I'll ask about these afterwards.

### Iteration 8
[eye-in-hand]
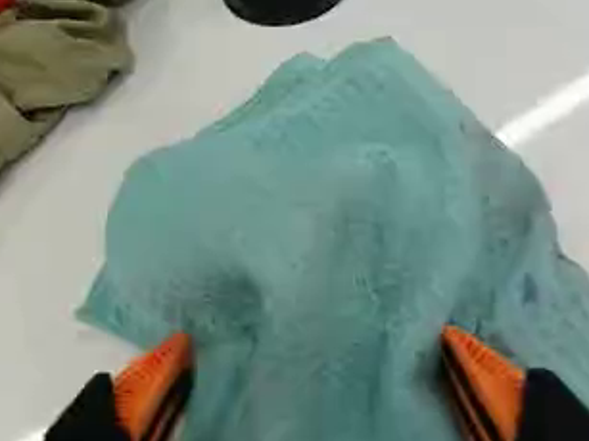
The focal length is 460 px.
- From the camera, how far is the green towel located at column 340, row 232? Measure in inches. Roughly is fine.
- About 7 inches.
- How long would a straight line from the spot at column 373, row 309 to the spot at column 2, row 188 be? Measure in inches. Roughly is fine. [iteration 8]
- About 9 inches.
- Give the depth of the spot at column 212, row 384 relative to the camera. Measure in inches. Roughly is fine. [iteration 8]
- About 6 inches.

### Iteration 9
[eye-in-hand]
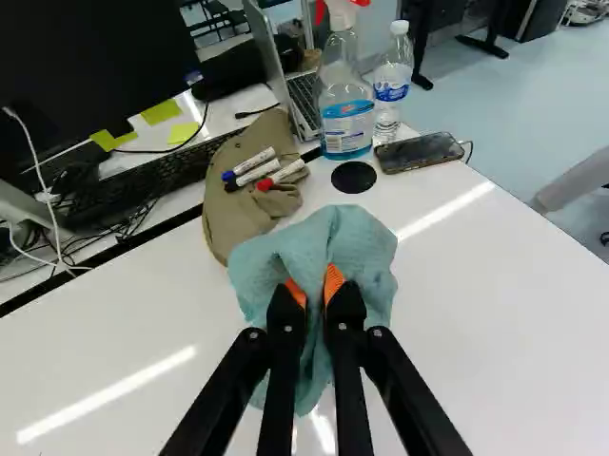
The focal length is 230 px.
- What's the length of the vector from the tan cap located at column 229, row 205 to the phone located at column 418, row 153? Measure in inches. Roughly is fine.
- About 15 inches.
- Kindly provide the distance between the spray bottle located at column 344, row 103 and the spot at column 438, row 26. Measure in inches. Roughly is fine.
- About 110 inches.
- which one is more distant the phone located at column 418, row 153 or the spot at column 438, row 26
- The spot at column 438, row 26.
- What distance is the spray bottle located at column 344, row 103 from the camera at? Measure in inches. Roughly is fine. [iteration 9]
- About 15 inches.

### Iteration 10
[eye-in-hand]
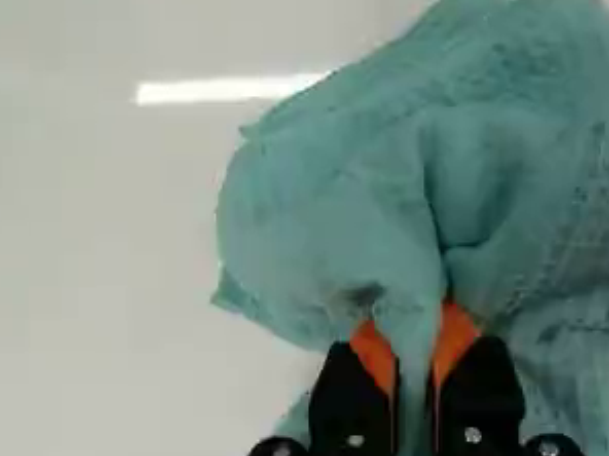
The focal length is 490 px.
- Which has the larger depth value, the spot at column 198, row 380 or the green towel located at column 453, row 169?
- The spot at column 198, row 380.

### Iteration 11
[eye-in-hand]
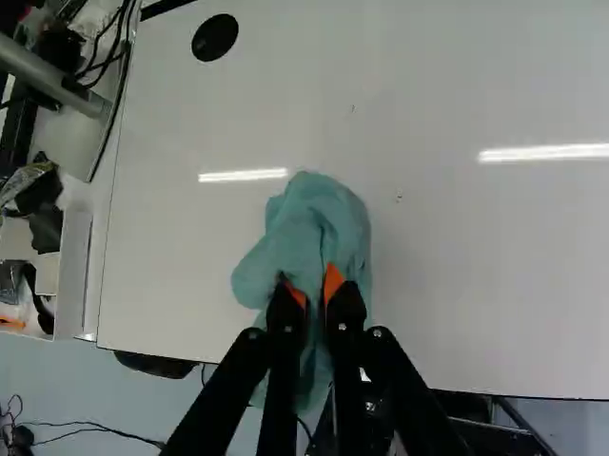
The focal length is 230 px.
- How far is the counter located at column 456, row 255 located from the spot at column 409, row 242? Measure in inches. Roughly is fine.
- About 2 inches.
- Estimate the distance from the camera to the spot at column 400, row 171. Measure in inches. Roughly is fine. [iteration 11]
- About 11 inches.
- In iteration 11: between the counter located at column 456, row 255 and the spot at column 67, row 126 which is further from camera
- The spot at column 67, row 126.
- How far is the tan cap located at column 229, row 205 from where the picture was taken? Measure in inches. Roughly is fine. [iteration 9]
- About 17 inches.
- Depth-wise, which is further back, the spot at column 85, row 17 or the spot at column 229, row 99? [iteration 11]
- The spot at column 85, row 17.
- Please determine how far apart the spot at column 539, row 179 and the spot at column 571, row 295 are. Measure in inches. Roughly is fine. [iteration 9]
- About 61 inches.
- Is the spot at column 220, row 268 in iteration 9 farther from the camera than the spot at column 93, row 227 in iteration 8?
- Yes.
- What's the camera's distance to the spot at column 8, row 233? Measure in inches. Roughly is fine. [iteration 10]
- About 12 inches.
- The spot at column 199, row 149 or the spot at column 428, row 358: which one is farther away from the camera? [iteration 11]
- The spot at column 199, row 149.
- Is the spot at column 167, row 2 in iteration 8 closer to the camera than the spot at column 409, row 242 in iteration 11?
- No.
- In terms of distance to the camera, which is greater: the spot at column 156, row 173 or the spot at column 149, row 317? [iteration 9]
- The spot at column 156, row 173.
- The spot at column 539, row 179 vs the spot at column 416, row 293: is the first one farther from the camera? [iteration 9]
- Yes.
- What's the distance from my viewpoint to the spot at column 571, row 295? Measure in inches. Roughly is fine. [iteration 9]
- About 11 inches.
